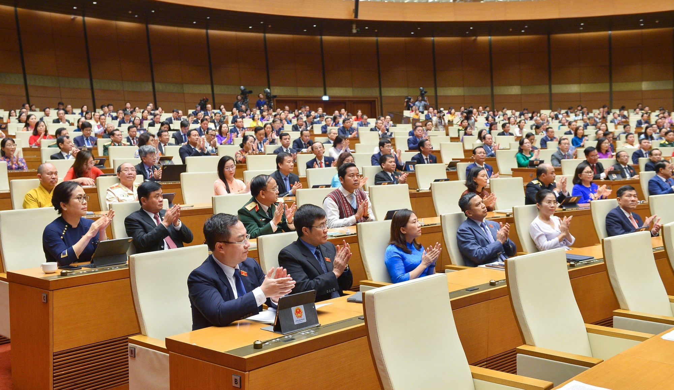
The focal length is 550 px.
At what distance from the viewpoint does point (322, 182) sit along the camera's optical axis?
5.30m

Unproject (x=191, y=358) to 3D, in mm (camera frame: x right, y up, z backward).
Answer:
(-453, -510, -1705)

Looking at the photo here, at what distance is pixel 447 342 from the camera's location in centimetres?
172

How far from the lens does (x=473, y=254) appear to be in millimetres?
3137

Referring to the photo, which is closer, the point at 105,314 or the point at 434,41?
the point at 105,314

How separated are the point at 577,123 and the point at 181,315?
37.6 feet

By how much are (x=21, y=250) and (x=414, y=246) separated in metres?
2.13

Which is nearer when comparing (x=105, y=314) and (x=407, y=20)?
(x=105, y=314)

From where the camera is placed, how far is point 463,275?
2.71 meters

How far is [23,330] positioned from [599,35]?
18034mm

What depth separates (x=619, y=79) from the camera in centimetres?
1700

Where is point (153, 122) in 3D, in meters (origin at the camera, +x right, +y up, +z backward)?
(-2.99, 1.18, -8.91)

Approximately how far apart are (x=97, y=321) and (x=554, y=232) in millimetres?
2752

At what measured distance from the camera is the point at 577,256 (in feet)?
9.88

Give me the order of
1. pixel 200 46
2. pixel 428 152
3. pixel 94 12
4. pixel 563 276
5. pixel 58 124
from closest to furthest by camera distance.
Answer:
1. pixel 563 276
2. pixel 428 152
3. pixel 58 124
4. pixel 94 12
5. pixel 200 46

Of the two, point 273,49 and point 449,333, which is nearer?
point 449,333

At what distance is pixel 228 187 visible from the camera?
4.51 meters

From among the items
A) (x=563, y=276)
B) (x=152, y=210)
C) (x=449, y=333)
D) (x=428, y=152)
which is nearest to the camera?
(x=449, y=333)

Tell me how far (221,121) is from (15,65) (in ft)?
22.0

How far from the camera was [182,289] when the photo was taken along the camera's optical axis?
229 cm

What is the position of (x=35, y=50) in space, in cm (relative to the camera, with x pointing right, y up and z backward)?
(-714, 343, -1294)

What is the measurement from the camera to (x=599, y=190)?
4953 millimetres

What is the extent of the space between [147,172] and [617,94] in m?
16.2
